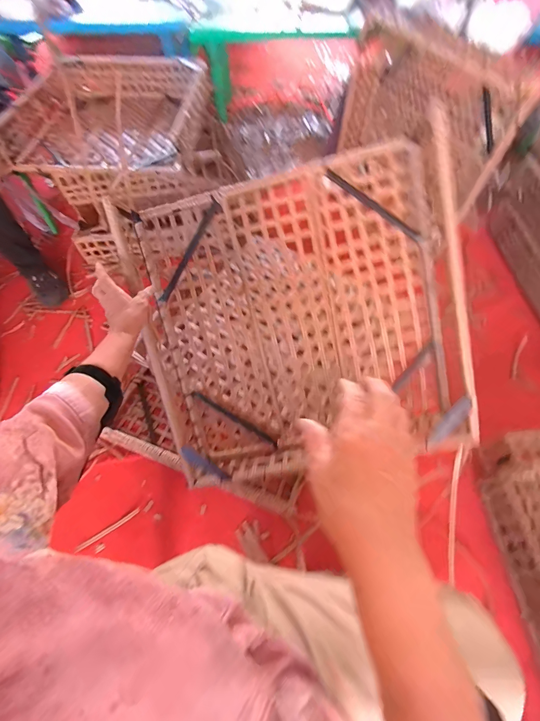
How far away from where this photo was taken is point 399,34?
1.12 meters

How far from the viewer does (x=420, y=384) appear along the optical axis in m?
0.77

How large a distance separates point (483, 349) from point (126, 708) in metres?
1.32

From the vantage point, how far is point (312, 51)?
2132 millimetres

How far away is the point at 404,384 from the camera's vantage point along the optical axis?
0.79 metres

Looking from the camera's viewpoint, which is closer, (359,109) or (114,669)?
(114,669)

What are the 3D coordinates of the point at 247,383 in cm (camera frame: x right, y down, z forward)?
(-6.2, 6.3, 86.6)

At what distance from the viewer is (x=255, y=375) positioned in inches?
34.08

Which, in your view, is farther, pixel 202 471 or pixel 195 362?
pixel 195 362

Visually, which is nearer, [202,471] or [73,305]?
[202,471]

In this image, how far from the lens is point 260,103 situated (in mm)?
1831

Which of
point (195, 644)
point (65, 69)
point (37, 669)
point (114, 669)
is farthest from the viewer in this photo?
point (65, 69)

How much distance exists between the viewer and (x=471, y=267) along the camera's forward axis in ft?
4.62

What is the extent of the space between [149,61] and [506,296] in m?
1.84

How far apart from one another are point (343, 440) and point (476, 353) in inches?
44.75

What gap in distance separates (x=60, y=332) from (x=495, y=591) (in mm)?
1619

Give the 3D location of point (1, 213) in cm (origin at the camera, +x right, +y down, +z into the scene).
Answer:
(-103.6, -56.5, 122.0)

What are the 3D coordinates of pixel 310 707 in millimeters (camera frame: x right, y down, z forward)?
(42, 353, 323)

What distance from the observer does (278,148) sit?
5.712ft

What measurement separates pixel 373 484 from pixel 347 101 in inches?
62.75

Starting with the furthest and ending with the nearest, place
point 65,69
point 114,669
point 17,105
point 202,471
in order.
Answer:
point 65,69 > point 17,105 > point 202,471 > point 114,669

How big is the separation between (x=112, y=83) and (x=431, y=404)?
1756mm

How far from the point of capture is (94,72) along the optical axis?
1.32m
